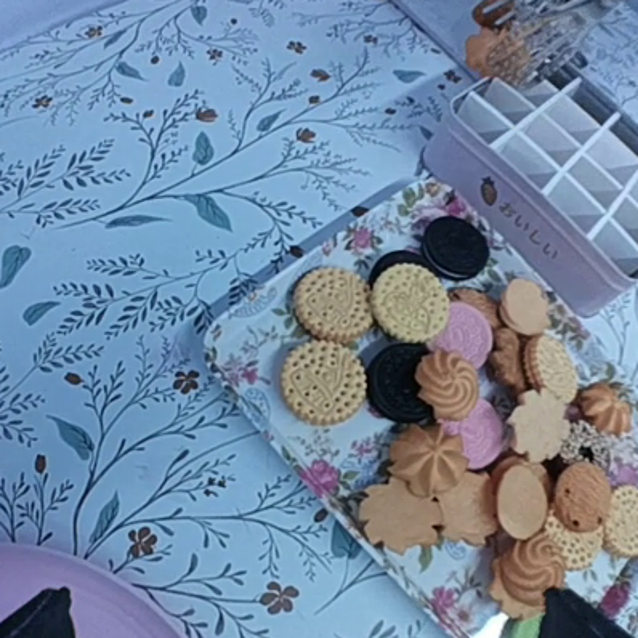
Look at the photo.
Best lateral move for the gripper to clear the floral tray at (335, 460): left.
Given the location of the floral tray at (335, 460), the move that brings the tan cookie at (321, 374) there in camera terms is 0.008 m right, 0.047 m down and 0.004 m back.
